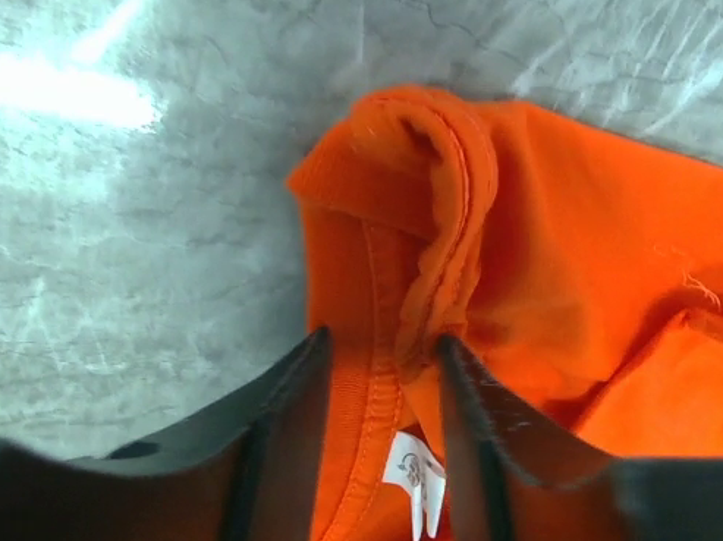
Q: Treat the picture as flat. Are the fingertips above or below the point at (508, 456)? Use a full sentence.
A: The fingertips appear above the point at (508, 456) in the picture.
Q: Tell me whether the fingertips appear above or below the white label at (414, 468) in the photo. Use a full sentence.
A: The fingertips appear above the white label at (414, 468) in the photo.
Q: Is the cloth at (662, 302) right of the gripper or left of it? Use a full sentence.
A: Relative to my fingers, the cloth at (662, 302) is on my right.
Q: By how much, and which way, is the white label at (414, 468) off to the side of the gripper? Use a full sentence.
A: Measured left/right from the fingertips, the white label at (414, 468) sits 0.008 meters to the right.
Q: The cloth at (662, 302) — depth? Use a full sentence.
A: In camera coordinates, the cloth at (662, 302) has a depth of 0.160 meters.
